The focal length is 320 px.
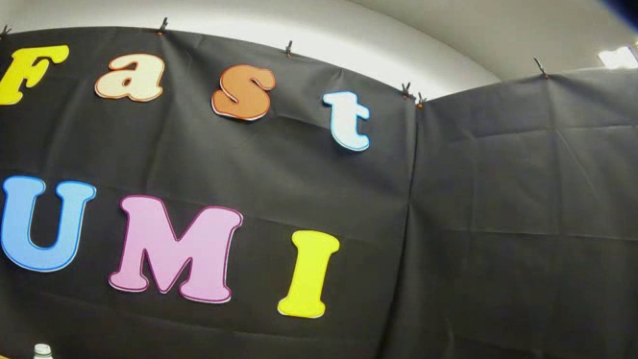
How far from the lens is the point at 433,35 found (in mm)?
2538

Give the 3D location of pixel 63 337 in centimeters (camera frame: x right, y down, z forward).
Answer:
(-75.3, 50.6, 57.1)

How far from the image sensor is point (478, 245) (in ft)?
3.17

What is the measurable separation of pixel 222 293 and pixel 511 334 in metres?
0.93

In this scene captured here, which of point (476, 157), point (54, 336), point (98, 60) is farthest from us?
point (476, 157)

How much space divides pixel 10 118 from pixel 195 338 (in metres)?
1.07

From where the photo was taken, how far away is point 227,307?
32.64 inches

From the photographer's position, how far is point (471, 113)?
1248 millimetres

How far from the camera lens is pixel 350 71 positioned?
1.43m

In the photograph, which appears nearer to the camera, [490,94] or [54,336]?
[54,336]

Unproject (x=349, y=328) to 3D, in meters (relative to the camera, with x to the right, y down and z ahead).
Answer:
(0.128, 0.583, 0.974)

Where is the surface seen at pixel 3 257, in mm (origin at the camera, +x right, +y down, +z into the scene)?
(-922, 203, 528)

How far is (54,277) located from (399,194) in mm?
1289

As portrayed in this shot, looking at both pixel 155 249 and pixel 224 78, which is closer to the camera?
pixel 155 249

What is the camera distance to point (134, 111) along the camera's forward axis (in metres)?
0.88

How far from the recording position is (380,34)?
6.453ft

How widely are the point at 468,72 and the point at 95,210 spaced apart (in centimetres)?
296.7

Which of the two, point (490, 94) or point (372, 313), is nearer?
point (372, 313)

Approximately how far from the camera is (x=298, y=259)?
3.202 ft

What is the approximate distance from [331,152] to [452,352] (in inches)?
36.09

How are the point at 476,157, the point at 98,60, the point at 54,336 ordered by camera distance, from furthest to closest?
the point at 476,157 > the point at 98,60 > the point at 54,336

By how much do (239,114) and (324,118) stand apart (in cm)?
33.6

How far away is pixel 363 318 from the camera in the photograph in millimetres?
1010
